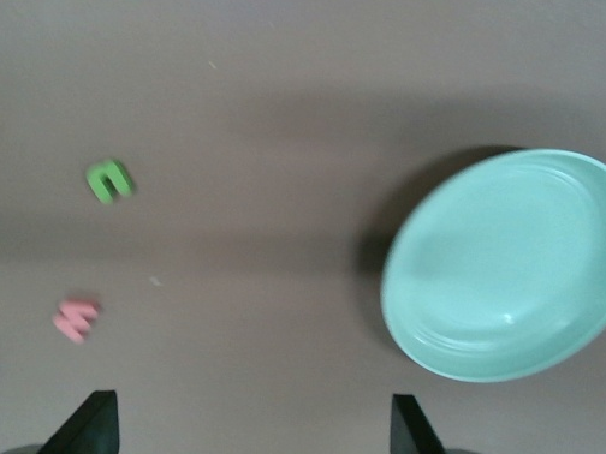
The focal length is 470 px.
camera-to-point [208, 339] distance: 37.5 centimetres.
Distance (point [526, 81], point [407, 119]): 8.3 centimetres.
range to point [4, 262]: 32.9 centimetres.
